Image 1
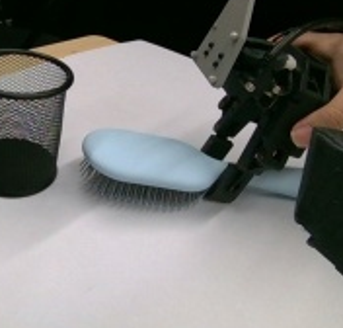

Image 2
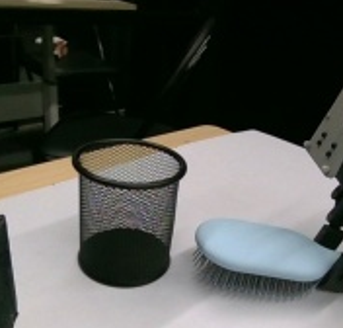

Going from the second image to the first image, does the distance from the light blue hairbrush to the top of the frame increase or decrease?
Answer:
Decrease.
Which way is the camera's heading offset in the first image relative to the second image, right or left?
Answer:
Right.
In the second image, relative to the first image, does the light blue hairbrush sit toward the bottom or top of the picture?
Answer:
Bottom.
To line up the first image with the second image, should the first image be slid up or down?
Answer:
Down.
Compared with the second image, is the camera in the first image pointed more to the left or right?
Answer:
Right.
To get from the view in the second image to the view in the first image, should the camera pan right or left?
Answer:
Right.
